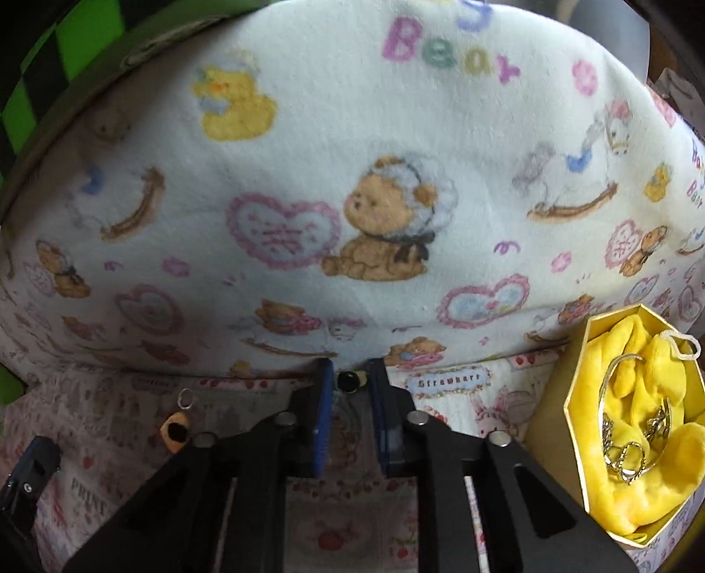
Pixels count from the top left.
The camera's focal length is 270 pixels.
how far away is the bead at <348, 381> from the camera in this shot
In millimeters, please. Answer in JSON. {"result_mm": 121}
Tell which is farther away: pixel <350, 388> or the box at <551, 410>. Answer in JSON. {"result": "pixel <350, 388>"}
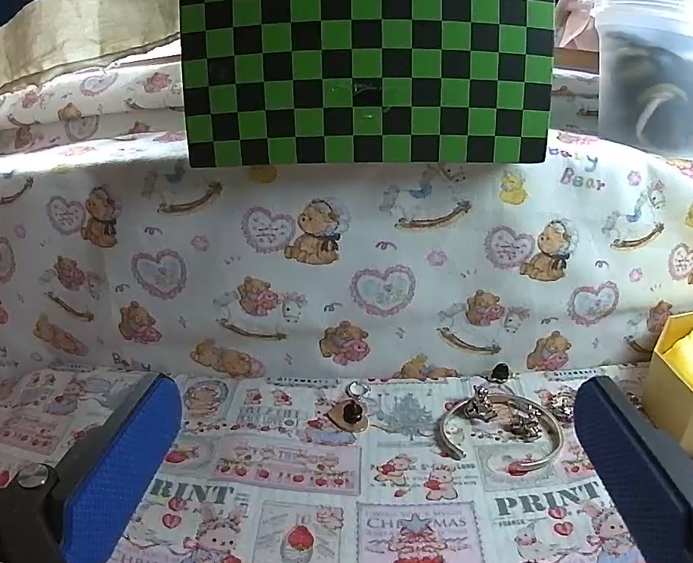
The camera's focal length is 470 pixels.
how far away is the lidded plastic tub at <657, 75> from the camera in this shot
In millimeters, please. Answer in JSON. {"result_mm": 214}
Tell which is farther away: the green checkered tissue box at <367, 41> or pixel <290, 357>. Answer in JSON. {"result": "pixel <290, 357>"}
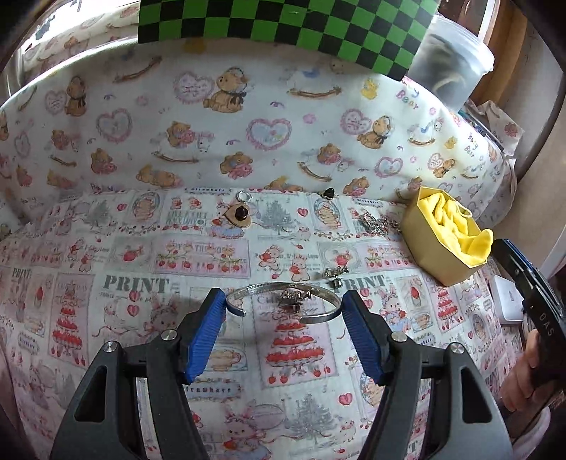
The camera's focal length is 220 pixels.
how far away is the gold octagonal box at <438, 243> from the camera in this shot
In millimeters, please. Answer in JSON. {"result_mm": 171}
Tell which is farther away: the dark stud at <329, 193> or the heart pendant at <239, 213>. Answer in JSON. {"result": "dark stud"}
